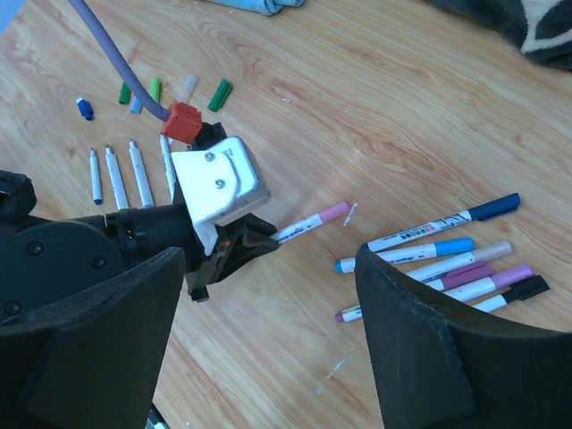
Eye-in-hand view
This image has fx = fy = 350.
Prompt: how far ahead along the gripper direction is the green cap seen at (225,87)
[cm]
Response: 31 centimeters or so.

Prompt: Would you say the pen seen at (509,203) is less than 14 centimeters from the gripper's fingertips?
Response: no

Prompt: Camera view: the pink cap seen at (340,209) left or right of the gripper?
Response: right

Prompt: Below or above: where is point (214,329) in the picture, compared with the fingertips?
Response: In the picture, point (214,329) is below the fingertips.

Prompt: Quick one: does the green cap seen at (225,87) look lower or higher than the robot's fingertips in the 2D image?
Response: The green cap seen at (225,87) is higher in the 2D image.

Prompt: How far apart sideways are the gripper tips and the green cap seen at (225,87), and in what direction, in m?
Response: Probably 0.06 meters left.

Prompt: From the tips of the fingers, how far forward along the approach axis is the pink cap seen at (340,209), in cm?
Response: Roughly 15 centimeters.

